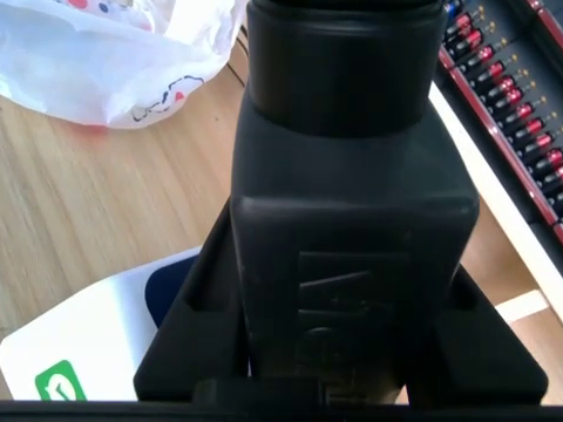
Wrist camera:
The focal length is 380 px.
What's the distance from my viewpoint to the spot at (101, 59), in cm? 21.0cm.
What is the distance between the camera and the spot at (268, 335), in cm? 7.0cm.
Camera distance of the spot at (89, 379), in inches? 4.3in.
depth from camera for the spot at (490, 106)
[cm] 166.5cm.
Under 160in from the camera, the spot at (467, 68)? Yes.
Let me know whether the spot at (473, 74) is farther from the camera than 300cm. No.
